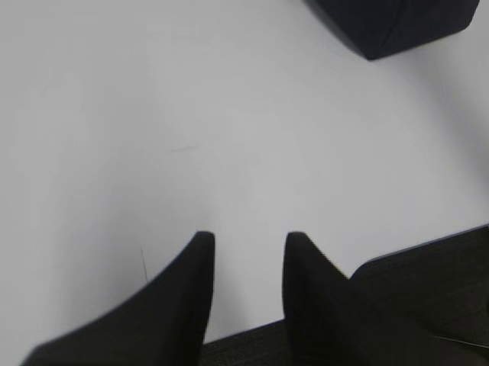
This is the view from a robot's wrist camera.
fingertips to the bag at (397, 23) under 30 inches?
Yes.

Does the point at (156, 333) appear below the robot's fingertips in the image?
Yes.

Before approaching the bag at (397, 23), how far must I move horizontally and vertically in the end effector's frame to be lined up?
6.2 inches right; 2.9 inches up.

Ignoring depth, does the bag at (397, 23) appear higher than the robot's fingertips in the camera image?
Yes.

